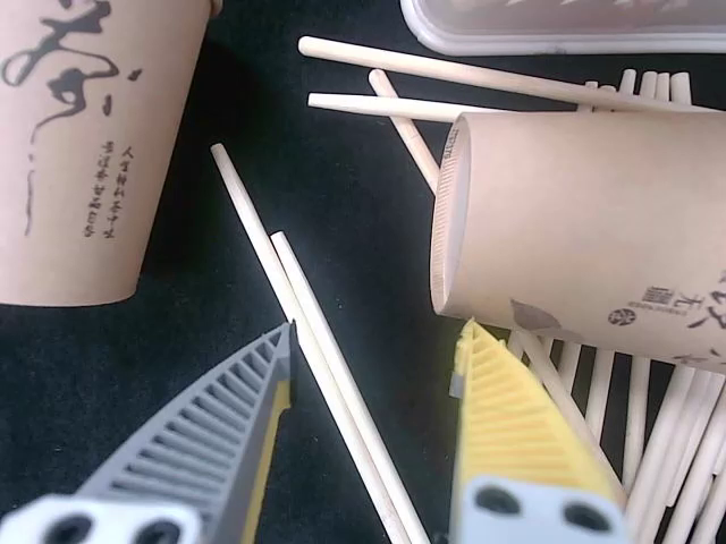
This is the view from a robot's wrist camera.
[request] The point at column 119, row 113 is it farther from camera than the point at column 421, row 295? Yes or no?
[reply] No.
[request] Taking the point at column 64, row 85 as the closer one, how much farther is the point at column 565, row 51 in cm? Round it. Number only.
[reply] 5
[request] Tell me how far into the scene the point at column 692, row 447 sits, measured from the camera. Measure in cm. Round it. Number only.
[reply] 17
[request] Which is closer to where the photo was taken from, the point at column 658, row 405 or the point at column 626, row 121?
[reply] point at column 626, row 121
[request] In the actual world, the point at column 421, row 295 is how far from the point at column 119, row 113 in cm? Round it. Number only.
[reply] 10
